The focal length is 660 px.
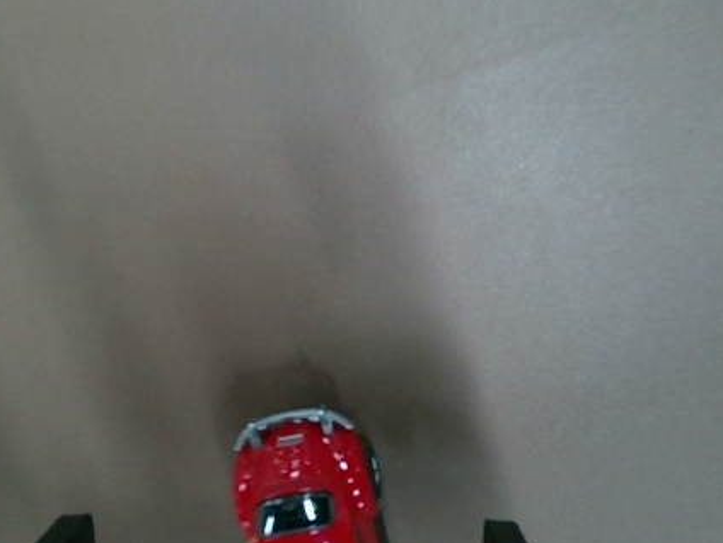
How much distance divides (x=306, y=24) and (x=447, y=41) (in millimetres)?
43

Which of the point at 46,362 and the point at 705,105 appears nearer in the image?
the point at 705,105

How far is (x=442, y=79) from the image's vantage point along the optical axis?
0.200 meters

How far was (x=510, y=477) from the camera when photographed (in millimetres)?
217

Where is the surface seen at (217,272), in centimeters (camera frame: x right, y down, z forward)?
(-4.7, 0.0, 21.2)

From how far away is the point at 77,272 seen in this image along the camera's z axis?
21.4 centimetres

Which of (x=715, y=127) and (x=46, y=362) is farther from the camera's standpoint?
(x=46, y=362)

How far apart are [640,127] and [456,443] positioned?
0.113 meters

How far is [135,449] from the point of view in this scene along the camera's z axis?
0.728 ft

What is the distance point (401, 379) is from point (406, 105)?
86 millimetres

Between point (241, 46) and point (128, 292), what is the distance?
8.6cm

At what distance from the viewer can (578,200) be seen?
20.3cm

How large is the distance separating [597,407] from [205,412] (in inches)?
5.05

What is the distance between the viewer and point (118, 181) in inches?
8.24

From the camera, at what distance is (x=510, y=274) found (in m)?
0.207

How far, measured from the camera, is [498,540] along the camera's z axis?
0.438 ft

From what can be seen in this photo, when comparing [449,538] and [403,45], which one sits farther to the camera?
[449,538]

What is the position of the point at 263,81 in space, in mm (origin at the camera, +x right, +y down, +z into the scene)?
(-30, -58, 203)

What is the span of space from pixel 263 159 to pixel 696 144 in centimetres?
13.0

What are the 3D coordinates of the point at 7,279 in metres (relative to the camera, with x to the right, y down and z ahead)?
(-0.118, 0.003, 0.216)

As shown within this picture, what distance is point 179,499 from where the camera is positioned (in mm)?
224
